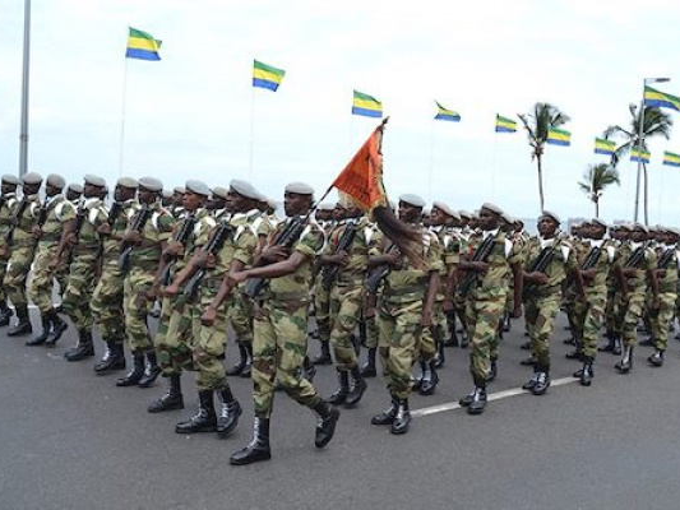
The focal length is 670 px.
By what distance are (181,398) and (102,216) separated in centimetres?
262

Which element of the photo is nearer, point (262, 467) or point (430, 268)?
point (262, 467)

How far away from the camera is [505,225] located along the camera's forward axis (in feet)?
24.3

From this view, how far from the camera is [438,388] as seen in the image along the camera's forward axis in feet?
22.7

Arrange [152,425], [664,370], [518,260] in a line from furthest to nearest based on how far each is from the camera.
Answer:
[664,370] → [518,260] → [152,425]

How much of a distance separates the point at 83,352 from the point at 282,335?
365cm

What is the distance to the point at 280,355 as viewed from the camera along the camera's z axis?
4547 millimetres

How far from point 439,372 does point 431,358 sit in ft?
3.68

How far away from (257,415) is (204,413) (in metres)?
0.67

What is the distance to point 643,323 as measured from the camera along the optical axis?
1175 centimetres

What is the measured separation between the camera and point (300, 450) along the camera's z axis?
4.75 meters

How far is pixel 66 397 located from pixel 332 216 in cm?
478

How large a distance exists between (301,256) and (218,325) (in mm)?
1060

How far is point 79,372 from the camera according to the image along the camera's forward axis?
6.66 m

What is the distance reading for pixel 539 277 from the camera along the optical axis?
697 centimetres

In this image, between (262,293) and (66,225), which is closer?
(262,293)

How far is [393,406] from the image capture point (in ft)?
18.0

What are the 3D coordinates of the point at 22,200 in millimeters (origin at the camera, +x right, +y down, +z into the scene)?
(-3974, -678, 8363)

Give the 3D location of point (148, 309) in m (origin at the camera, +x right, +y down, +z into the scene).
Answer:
(-1.81, 0.51, 6.30)

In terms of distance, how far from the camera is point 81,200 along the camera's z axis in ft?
24.8

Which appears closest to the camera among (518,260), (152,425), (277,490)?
(277,490)

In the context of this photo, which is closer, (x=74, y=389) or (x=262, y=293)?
(x=262, y=293)

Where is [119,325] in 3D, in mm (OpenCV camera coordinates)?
(-2243, 720, 6785)
